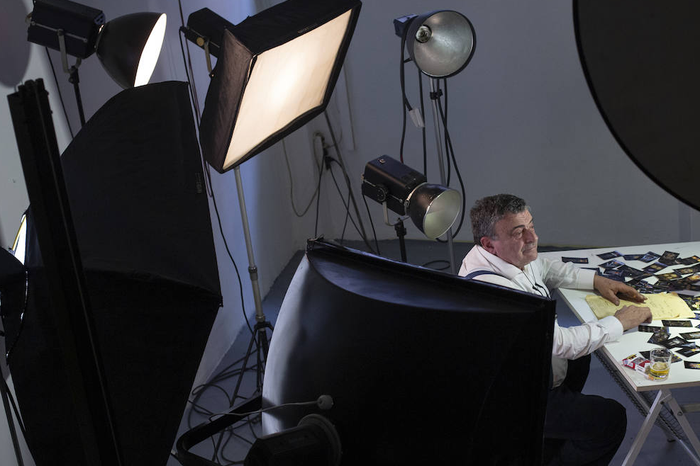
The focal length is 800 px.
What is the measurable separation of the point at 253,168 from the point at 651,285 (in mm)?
2521

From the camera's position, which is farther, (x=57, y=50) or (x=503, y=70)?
(x=503, y=70)

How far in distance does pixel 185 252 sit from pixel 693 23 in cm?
66

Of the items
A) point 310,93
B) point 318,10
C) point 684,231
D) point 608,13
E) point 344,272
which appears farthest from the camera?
point 684,231

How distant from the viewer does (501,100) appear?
4.90m

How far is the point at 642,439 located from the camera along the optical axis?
2.53 meters

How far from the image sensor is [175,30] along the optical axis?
3825 mm

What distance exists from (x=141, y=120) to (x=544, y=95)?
3.98m

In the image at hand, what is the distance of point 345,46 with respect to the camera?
2.52 m

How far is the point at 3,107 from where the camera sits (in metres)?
2.57

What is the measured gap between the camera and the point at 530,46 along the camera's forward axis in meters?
4.71

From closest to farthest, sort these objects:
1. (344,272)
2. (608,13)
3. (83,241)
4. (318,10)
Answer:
1. (608,13)
2. (344,272)
3. (83,241)
4. (318,10)

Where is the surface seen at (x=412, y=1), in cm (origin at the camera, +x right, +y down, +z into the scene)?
(38, -141, 485)

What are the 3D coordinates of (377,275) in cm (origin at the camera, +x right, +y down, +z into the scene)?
(3, 5, 89)

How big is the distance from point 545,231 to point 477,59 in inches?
46.5

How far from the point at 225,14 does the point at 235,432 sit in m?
2.27

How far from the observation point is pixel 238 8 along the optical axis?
15.2 feet

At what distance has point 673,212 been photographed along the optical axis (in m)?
4.75

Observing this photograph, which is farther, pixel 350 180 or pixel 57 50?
pixel 350 180

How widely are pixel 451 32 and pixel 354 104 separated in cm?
173

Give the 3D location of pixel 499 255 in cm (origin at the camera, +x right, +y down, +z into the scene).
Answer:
(54, 8, 285)

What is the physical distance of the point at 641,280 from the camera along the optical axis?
3.01 meters

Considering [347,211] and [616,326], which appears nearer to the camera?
[616,326]
